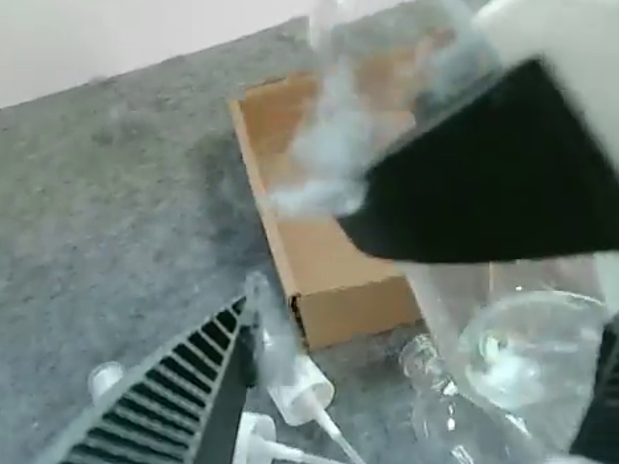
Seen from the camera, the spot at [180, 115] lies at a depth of 40.6 cm.
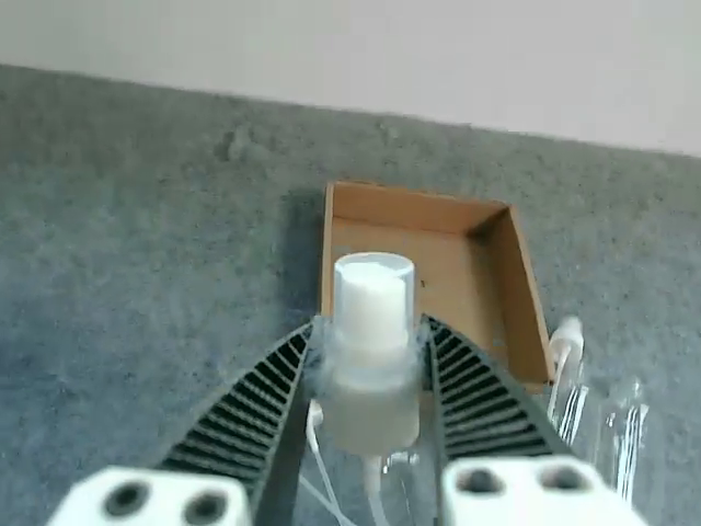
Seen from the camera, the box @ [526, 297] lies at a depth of 34.1 cm.
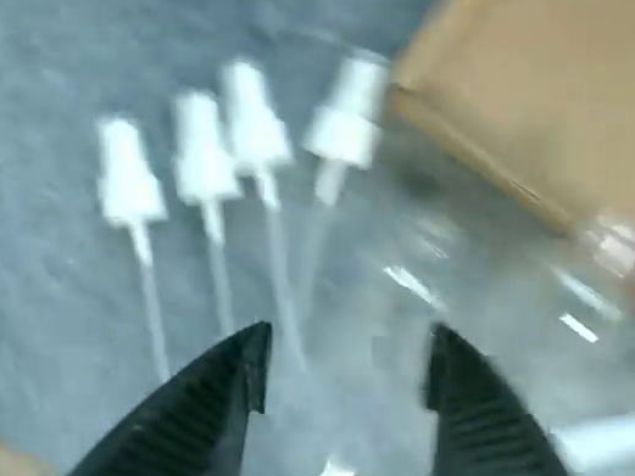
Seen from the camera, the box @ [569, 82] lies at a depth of 20.5 cm.
